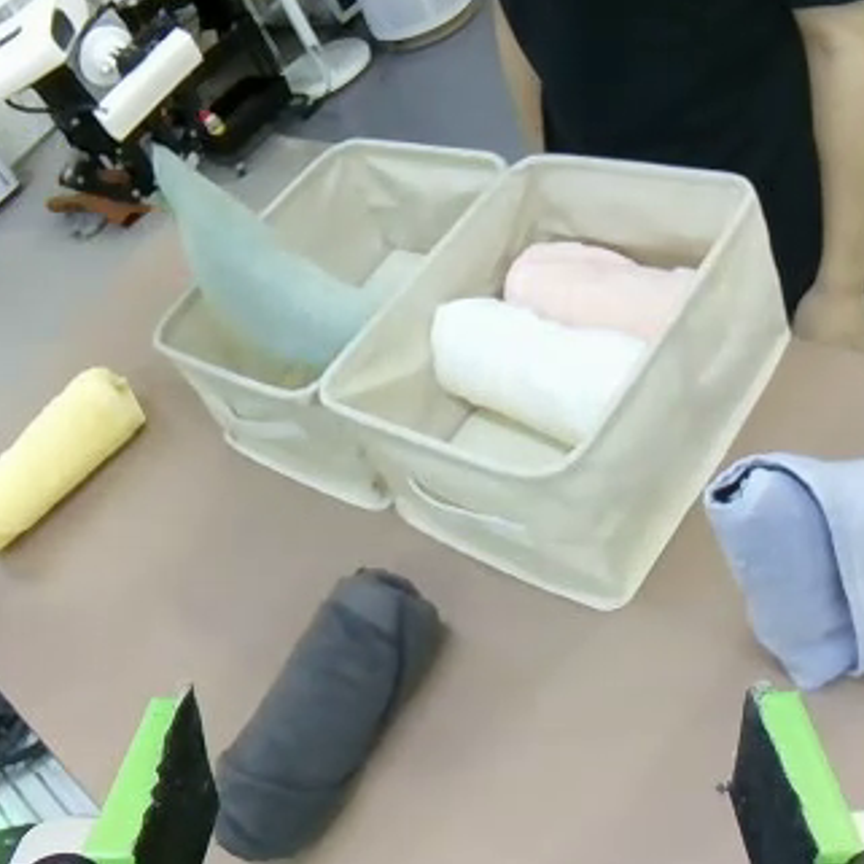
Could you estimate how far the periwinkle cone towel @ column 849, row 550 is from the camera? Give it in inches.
18.5in.
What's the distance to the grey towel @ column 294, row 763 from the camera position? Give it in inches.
23.1in.
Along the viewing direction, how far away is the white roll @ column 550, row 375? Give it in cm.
66.3cm.
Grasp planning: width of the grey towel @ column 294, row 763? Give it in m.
0.075m.
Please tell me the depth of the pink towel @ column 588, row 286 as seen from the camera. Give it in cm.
73.6cm.
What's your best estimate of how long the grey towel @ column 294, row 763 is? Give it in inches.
8.3in.
